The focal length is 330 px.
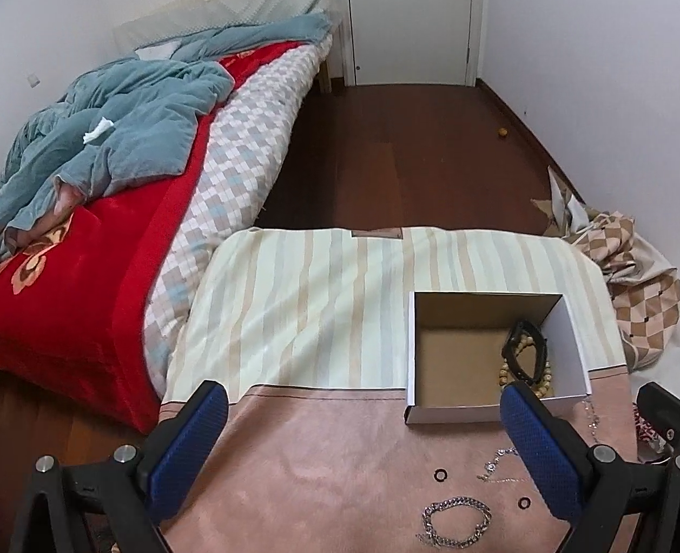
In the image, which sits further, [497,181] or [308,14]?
[308,14]

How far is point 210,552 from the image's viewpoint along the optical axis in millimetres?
233

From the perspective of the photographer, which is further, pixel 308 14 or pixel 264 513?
pixel 308 14

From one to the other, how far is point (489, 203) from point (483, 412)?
109.1 centimetres

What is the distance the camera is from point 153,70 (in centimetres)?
76.2

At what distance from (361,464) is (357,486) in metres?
0.02

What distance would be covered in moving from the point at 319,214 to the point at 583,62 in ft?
3.97

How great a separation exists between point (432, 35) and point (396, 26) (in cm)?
24.6

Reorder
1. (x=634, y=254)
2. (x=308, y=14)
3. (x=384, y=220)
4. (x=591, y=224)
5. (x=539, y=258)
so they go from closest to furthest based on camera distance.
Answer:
(x=539, y=258)
(x=634, y=254)
(x=591, y=224)
(x=384, y=220)
(x=308, y=14)

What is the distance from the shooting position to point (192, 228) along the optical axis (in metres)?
0.50

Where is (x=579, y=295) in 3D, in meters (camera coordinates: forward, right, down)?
(0.371, 0.328, 0.025)

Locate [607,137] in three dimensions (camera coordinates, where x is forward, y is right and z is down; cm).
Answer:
(80.0, 91.7, -49.9)

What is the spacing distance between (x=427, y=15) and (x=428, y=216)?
155.1cm

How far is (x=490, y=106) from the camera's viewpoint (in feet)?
5.70

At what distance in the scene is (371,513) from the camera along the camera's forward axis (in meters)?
0.26

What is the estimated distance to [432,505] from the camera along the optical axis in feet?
0.83

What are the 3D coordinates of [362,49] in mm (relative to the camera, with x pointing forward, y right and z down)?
(1836, 124, -1516)

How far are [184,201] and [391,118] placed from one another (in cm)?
146.8

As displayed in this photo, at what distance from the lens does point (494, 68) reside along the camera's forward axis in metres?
1.64

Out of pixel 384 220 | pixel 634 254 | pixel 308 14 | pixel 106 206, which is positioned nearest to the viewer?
pixel 106 206

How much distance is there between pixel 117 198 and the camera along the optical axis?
562mm

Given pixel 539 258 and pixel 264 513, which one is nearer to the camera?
pixel 264 513

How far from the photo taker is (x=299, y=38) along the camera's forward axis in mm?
1306
